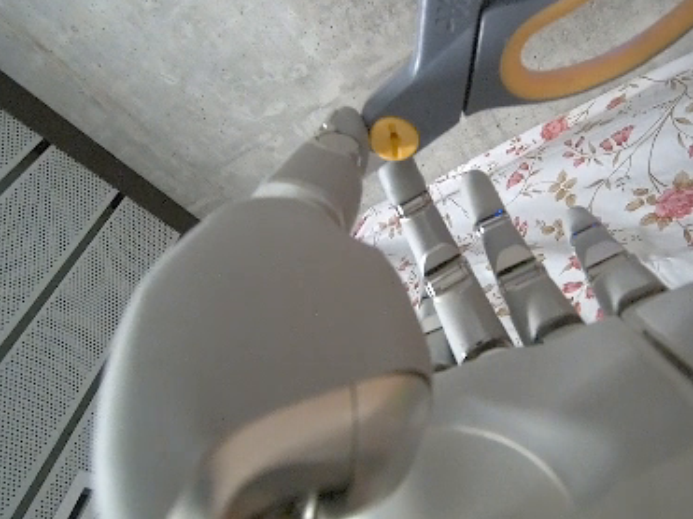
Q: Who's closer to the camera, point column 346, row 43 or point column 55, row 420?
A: That would be point column 346, row 43.
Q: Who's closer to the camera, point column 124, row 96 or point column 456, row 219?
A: That would be point column 456, row 219.
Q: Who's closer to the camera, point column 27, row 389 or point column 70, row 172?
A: That would be point column 27, row 389.
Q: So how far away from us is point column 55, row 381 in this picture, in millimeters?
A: It's 1160mm away.
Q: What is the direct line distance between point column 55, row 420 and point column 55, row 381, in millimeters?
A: ~83mm
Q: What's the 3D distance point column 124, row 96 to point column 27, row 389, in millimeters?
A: I'd say 676mm.
